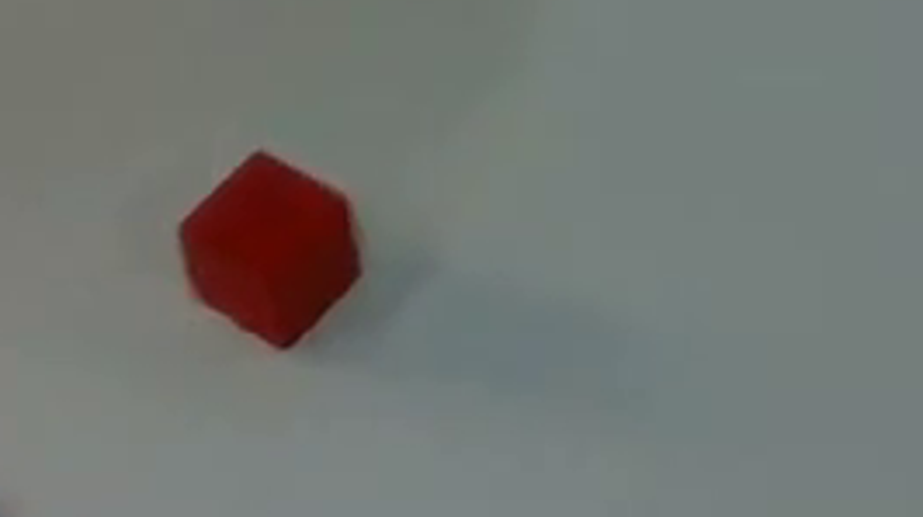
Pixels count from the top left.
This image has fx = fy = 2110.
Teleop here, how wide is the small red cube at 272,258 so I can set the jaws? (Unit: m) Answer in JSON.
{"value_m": 0.040}

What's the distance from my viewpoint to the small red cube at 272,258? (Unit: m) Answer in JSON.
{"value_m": 0.478}

